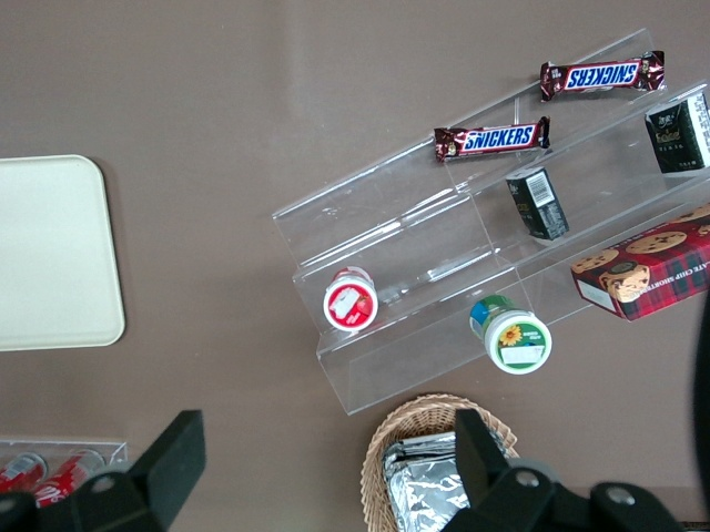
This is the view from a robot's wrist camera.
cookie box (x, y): [649, 261]
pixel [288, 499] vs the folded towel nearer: folded towel not visible
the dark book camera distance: no dark book visible
